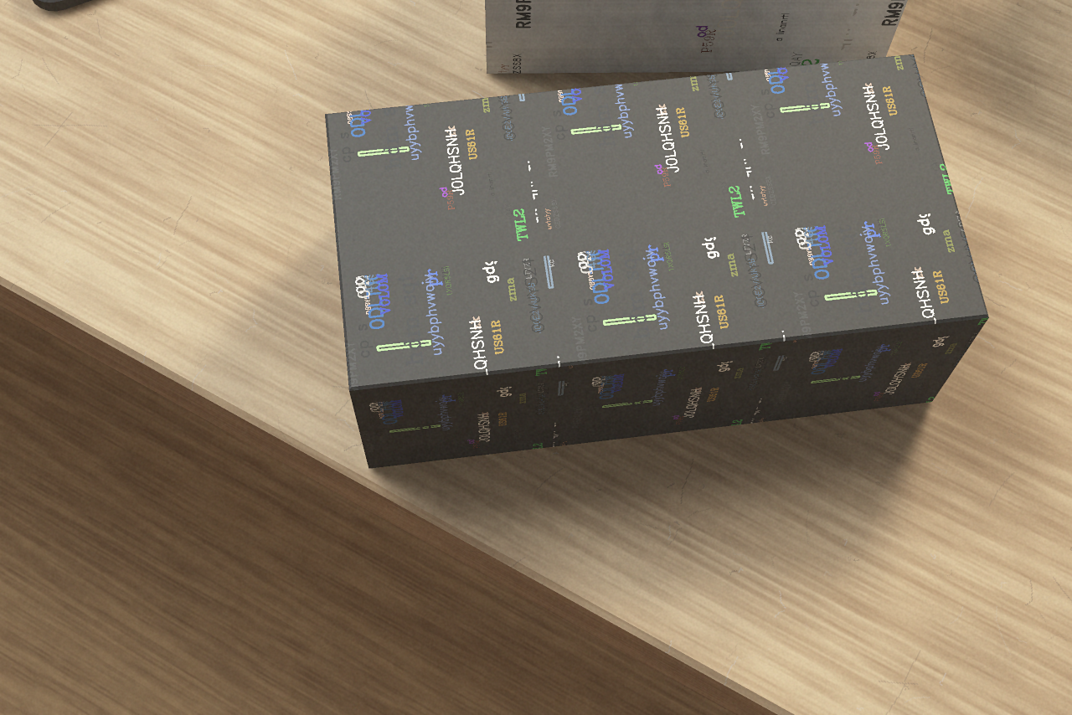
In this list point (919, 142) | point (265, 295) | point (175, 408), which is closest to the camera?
point (919, 142)

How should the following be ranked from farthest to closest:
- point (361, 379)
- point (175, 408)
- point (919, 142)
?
point (175, 408) → point (919, 142) → point (361, 379)

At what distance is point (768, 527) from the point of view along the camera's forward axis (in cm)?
46.2

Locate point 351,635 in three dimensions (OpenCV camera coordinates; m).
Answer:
(-0.137, 0.205, 1.096)

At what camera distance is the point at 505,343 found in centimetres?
41.6

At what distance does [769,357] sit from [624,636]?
99mm

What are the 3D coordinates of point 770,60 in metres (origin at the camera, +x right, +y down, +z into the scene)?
(0.083, -0.105, 0.526)

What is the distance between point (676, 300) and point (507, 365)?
0.05 metres

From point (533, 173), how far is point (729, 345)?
0.08 m

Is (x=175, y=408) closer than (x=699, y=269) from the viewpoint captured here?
No

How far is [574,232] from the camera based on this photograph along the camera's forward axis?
43.1cm

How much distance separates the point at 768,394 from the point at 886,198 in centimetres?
6.9

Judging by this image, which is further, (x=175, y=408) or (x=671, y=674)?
(x=175, y=408)

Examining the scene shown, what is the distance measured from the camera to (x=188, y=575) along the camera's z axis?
111.3cm

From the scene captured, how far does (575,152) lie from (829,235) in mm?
79

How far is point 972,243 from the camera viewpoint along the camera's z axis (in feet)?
1.66

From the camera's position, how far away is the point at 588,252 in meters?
0.43

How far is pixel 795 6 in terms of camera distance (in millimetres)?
498

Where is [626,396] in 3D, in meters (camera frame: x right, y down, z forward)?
(0.027, 0.012, 0.441)

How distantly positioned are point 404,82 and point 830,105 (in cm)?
15.9

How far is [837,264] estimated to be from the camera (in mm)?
428

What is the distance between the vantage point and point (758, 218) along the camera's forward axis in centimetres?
43.4
